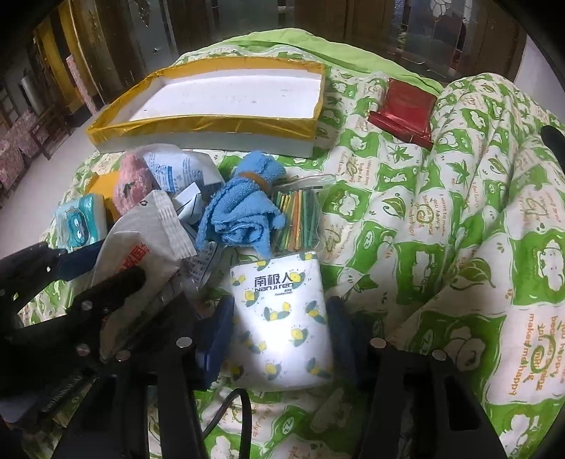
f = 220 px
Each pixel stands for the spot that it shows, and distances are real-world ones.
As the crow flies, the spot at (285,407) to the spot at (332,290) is 0.082 m.
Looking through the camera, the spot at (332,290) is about 0.135 m away.
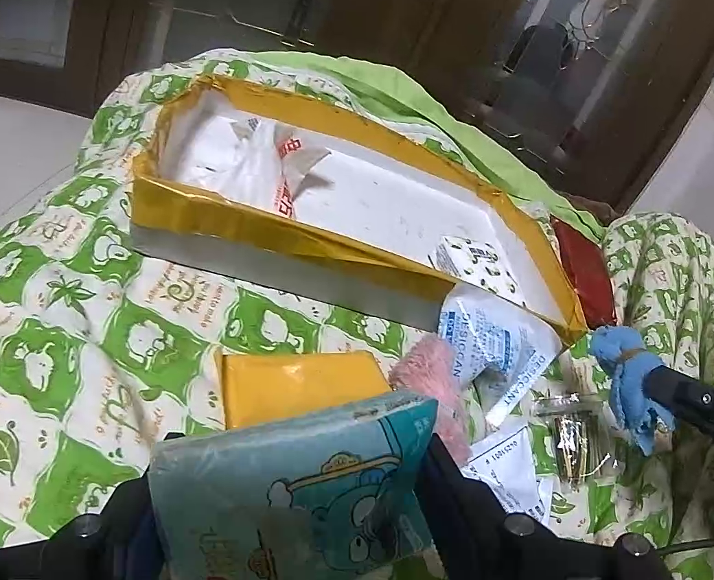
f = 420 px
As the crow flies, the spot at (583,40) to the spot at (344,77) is 0.881 m.
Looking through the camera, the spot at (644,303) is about 0.358 m away.
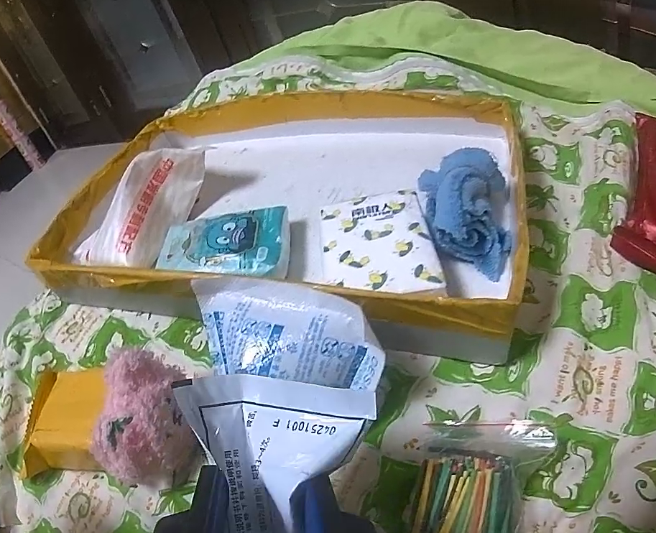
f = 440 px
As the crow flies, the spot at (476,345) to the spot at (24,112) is 2.812 m.
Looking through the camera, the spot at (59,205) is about 1.677 m away.
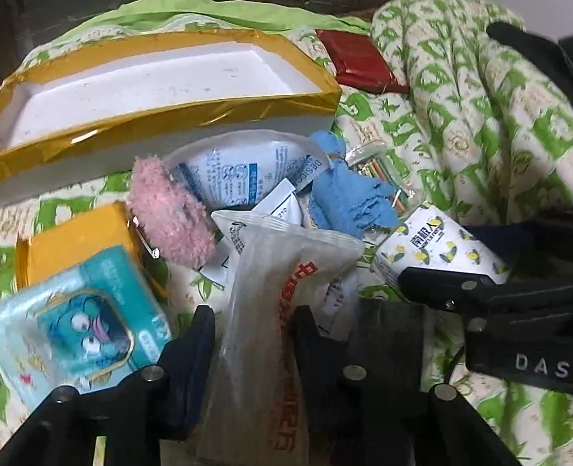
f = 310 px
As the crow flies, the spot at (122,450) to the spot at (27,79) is 0.370 m.
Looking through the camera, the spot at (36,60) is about 0.250 m away.
